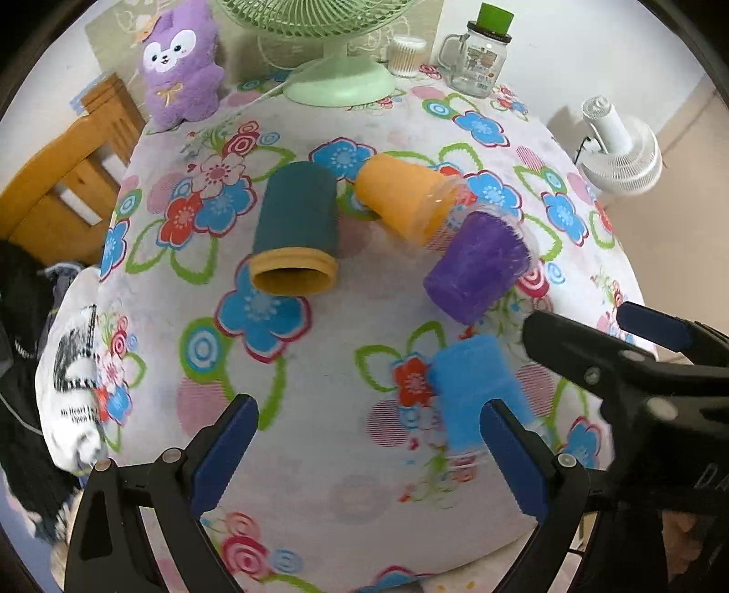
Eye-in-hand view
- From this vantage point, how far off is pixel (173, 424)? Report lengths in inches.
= 7.5
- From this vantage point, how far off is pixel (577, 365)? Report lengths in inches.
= 2.6
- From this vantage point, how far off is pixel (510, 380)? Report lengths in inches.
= 6.5
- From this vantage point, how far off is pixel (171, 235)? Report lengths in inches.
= 9.3
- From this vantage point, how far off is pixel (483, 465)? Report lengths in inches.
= 7.9
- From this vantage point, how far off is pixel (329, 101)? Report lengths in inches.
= 11.7
